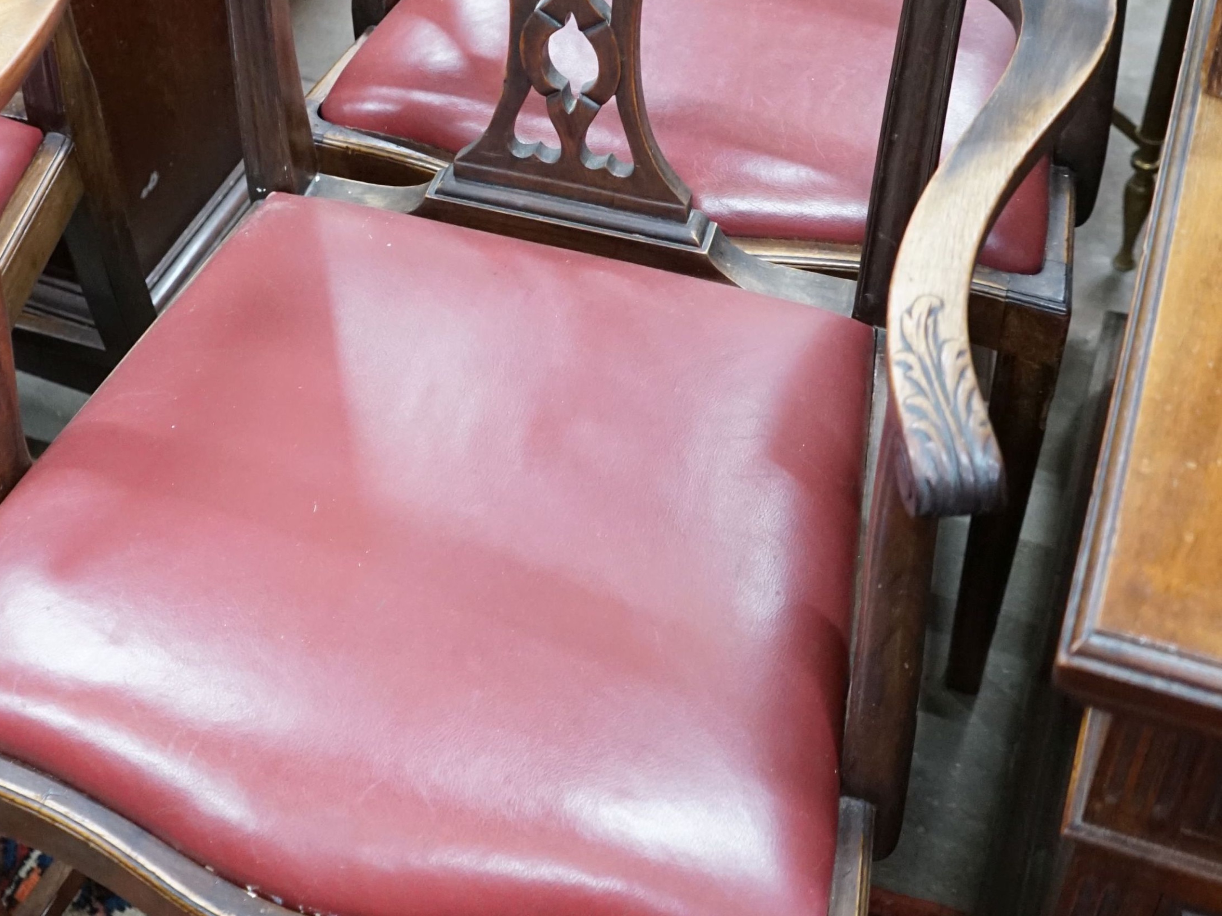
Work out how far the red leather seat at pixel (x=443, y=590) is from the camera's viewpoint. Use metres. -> 1.374 m
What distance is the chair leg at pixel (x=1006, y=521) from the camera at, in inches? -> 69.0 in
